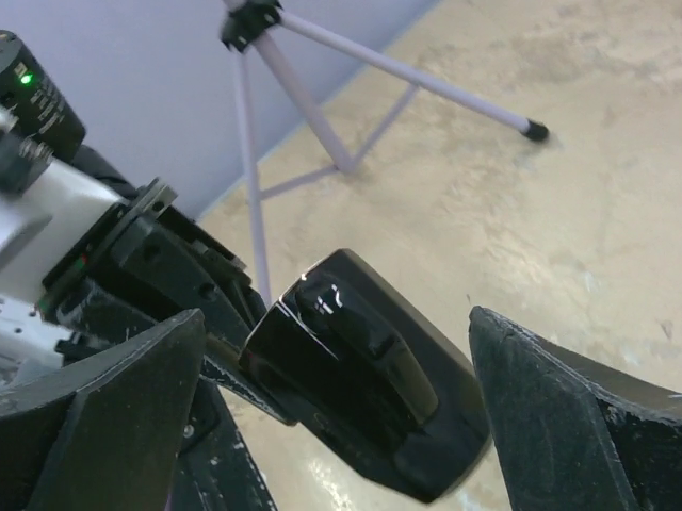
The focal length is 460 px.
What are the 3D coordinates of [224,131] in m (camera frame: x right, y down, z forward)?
(-0.185, -0.196, 0.733)

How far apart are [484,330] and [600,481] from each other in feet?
0.195

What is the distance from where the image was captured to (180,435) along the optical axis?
12.5 centimetres

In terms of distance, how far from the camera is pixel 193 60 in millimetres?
657

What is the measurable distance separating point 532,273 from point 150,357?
394 millimetres

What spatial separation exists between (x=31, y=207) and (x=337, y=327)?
0.124m

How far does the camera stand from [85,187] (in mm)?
193

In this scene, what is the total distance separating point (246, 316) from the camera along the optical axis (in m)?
0.248

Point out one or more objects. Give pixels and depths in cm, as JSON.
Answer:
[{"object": "mug", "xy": [378, 383], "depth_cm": 18.6}]

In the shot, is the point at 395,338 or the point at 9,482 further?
the point at 395,338

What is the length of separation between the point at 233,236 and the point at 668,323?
0.518 metres

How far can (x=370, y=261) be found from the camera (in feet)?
1.731

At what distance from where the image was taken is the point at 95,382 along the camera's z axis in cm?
8.4

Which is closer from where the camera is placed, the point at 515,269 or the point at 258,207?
the point at 515,269

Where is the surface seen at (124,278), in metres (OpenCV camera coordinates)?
(-0.093, 0.010, 0.198)

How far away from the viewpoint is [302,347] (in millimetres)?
198

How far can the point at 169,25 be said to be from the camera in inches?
24.43

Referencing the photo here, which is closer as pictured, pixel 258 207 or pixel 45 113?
pixel 45 113
